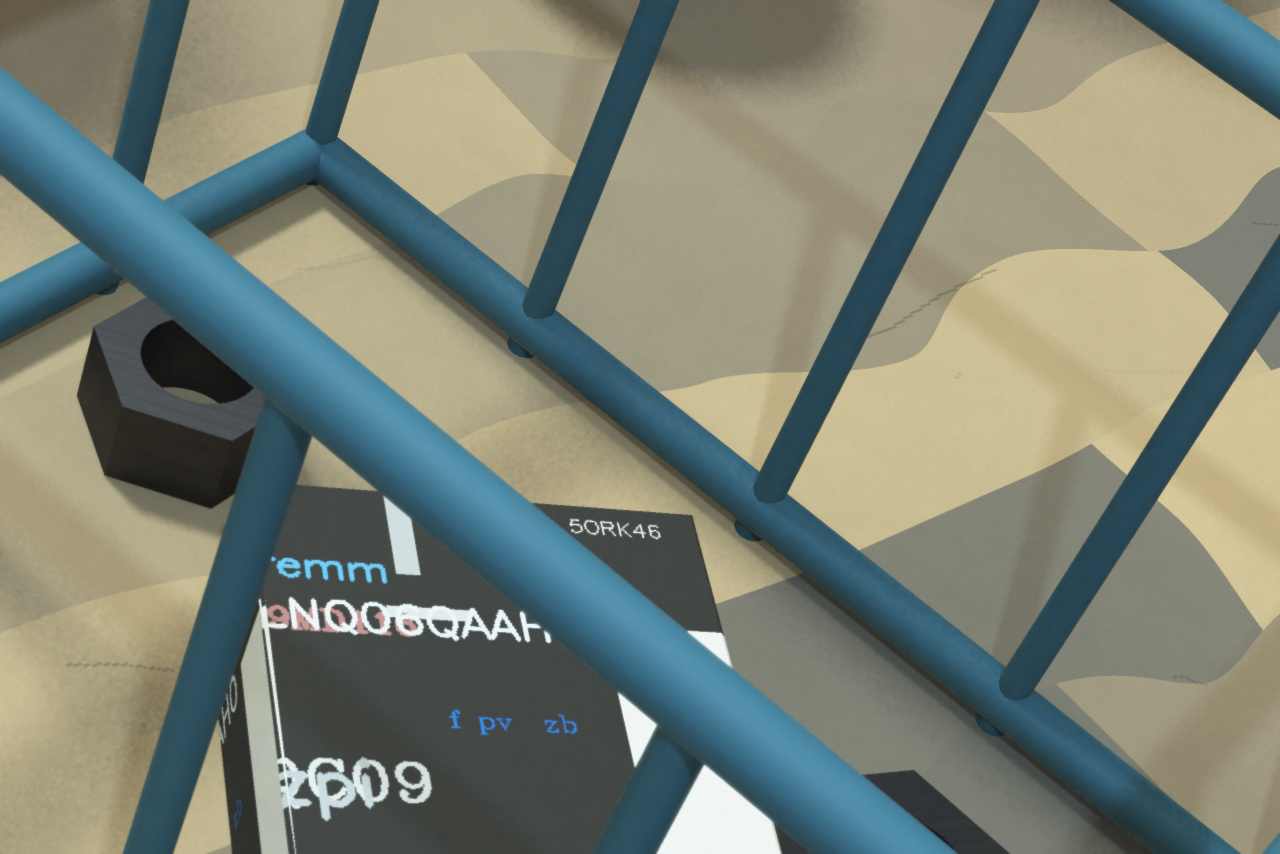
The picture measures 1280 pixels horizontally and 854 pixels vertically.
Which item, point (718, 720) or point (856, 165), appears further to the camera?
point (856, 165)

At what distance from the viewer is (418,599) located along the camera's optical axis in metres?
0.415

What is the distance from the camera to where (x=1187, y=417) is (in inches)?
16.70

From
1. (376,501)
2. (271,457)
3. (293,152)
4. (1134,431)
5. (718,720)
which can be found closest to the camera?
(718,720)

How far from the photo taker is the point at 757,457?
0.509 metres

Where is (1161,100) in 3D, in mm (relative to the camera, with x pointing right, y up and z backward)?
(123, 77, -641)

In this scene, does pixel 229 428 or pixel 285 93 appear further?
pixel 285 93

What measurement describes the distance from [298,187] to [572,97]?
77 mm

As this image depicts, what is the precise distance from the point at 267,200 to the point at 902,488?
13.1 centimetres

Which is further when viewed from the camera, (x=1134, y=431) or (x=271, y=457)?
(x=1134, y=431)

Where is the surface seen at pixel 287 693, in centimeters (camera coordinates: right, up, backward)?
(-5.1, -3.9, -39.5)

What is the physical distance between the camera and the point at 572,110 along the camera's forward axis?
566 millimetres

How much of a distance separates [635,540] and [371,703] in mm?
60

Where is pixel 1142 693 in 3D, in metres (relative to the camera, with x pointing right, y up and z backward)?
(0.092, -0.049, -0.497)

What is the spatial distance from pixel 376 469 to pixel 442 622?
0.135m

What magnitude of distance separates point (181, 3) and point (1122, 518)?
0.173 meters

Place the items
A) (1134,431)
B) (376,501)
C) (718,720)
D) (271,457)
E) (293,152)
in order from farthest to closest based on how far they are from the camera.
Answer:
(1134,431) → (293,152) → (376,501) → (271,457) → (718,720)

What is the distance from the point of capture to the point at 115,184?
29.3 cm

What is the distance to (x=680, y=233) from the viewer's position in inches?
21.61

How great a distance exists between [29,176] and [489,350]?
0.215 m

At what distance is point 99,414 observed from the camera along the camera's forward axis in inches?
17.90

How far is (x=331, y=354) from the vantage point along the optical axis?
0.285m

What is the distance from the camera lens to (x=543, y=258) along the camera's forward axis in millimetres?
493
